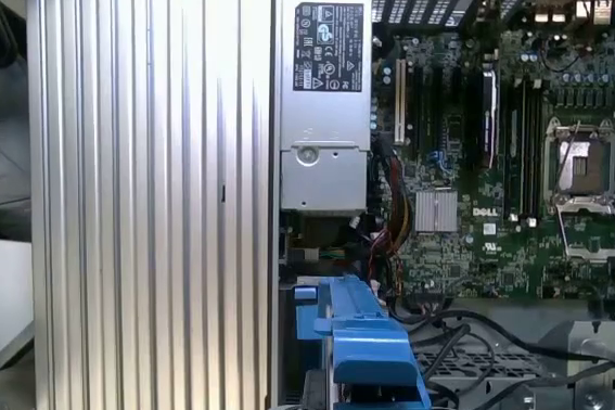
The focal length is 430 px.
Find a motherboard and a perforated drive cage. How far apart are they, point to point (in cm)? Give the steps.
Motherboard: pixel (510, 221), depth ≈ 45.8 cm
Perforated drive cage: pixel (399, 8), depth ≈ 41.0 cm
Gap in the image plane ≈ 23.9 cm
Depth gap = 45.8 − 41.0 = 4.8 cm
Distance = √(gap in the image plane² + depth gap²) = √(23.9² + 4.8²) = 24.4 cm
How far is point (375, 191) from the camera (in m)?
0.452
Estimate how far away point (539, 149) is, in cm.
44.9
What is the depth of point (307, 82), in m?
0.311
